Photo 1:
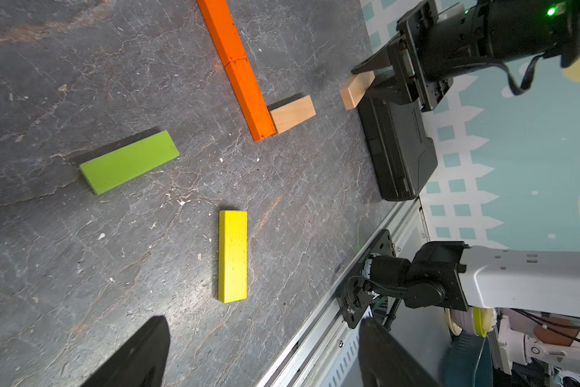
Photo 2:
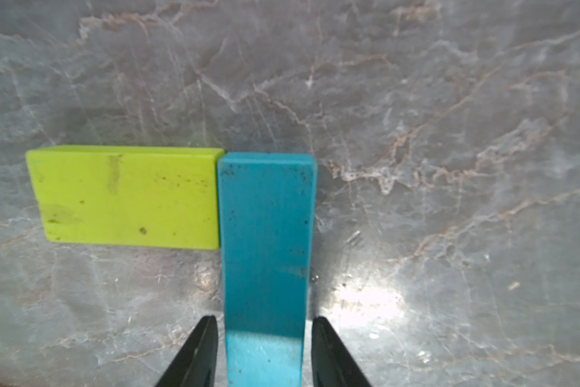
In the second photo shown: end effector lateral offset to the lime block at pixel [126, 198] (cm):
left: 4
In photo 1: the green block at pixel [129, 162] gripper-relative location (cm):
left: 11; up: 2; forward: 13
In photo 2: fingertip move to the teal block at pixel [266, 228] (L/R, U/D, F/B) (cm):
right: 0; up: 5; back: 0
